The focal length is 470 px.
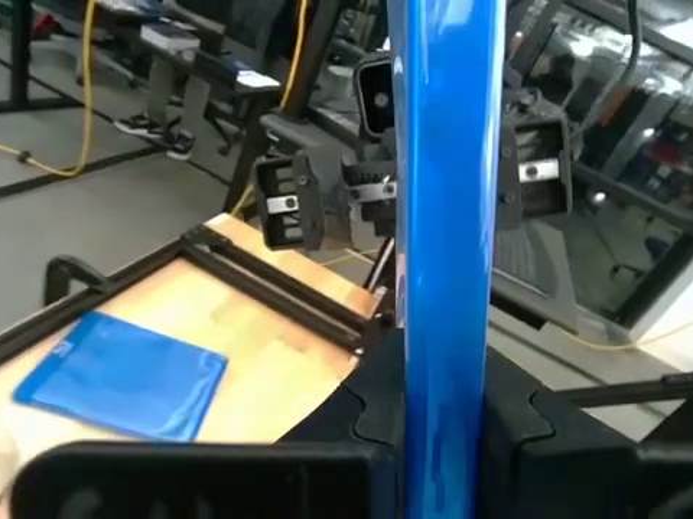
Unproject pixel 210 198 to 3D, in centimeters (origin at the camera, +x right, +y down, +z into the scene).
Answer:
(-76.3, -34.4, 265.5)

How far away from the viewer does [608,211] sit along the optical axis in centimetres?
327.5

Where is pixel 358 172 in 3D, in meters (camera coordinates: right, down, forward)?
(0.007, -0.050, 0.268)

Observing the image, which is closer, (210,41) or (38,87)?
(210,41)

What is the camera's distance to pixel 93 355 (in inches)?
20.23

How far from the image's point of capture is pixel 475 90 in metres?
0.062

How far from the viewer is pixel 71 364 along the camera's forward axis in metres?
0.497

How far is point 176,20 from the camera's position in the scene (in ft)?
7.108

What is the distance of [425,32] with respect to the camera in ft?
0.199

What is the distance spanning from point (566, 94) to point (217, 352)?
131.63 inches

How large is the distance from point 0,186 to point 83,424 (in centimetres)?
205.8

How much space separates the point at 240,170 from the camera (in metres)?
2.289

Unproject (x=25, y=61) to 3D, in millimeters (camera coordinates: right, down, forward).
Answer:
(-1754, -1086, 2607)

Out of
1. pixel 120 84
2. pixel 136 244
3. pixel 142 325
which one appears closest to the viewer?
pixel 142 325

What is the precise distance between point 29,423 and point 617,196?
3601 millimetres

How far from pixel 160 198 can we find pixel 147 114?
839 mm

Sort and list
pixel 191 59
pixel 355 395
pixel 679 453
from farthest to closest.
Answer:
1. pixel 191 59
2. pixel 355 395
3. pixel 679 453

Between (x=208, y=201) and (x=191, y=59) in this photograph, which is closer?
(x=191, y=59)

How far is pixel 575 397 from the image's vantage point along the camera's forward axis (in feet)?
2.011

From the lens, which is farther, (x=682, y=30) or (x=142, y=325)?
(x=682, y=30)

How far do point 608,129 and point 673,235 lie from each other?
0.873 metres

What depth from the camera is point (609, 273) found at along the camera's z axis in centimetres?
337.8

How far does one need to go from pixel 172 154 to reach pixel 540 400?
9.992ft
